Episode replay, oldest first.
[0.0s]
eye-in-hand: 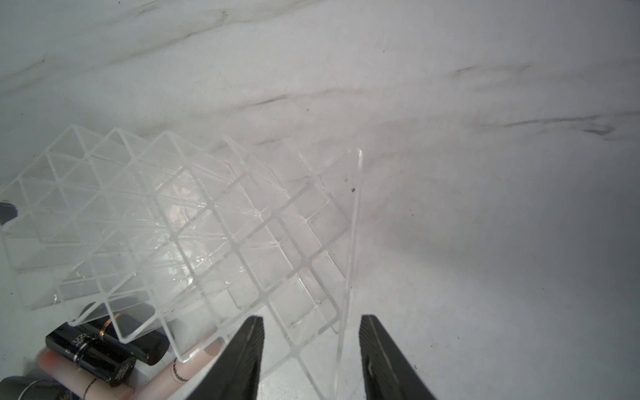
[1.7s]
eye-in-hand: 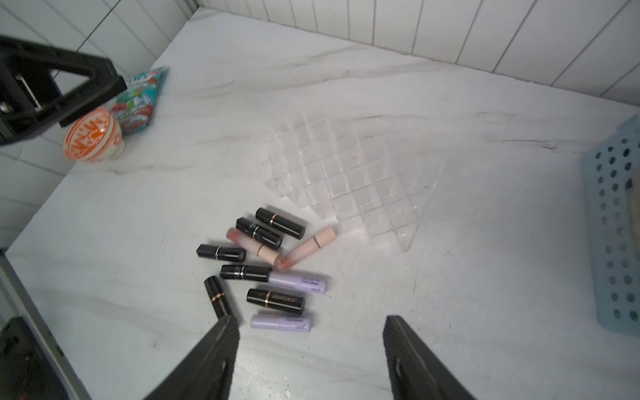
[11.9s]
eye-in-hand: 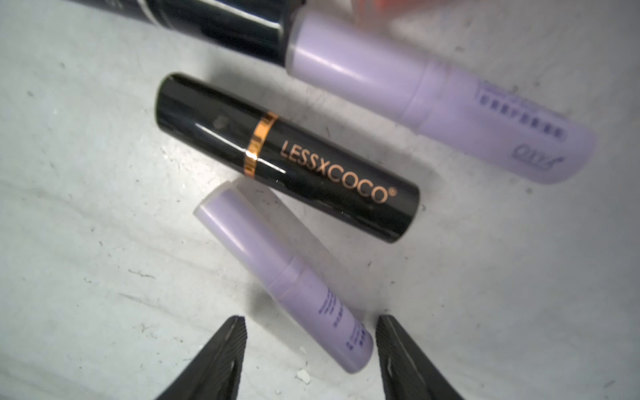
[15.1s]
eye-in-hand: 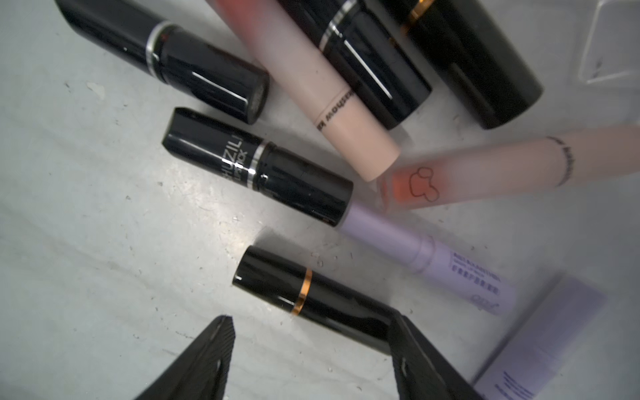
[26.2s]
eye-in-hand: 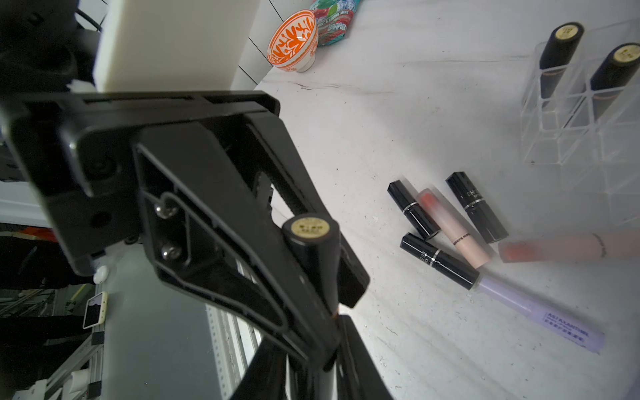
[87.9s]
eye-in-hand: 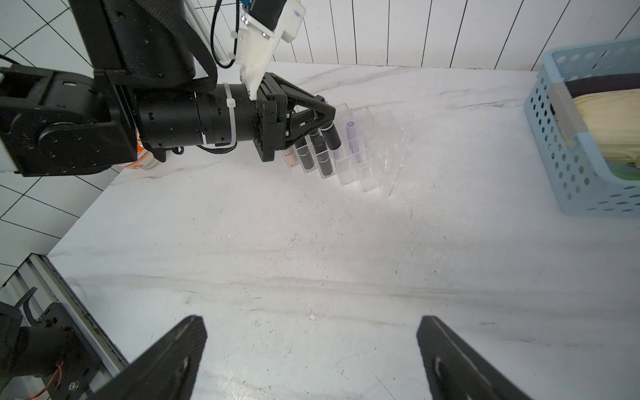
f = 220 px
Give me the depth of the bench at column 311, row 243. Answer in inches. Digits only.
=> 14.2
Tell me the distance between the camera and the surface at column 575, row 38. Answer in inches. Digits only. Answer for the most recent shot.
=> 14.3
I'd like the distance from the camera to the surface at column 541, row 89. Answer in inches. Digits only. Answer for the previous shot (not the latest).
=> 8.4
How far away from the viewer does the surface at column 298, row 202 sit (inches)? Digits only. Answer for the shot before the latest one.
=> 3.5
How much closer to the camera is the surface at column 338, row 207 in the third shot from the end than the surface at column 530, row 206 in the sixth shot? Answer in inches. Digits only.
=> 8.5
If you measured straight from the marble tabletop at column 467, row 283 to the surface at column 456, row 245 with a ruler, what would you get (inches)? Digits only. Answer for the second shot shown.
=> 1.7
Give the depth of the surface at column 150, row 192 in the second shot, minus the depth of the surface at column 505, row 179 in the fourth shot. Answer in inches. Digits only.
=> 13.8
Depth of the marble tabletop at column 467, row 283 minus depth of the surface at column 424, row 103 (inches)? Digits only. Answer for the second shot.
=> -3.6
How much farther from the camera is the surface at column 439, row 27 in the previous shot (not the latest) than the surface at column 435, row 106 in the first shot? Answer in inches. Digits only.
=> 6.5
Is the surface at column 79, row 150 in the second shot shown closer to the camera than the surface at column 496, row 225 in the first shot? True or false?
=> false
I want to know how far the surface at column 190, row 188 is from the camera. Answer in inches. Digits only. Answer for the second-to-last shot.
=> 2.7
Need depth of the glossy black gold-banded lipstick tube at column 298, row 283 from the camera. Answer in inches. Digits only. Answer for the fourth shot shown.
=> 3.8
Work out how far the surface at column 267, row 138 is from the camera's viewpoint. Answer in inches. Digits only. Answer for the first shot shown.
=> 7.8
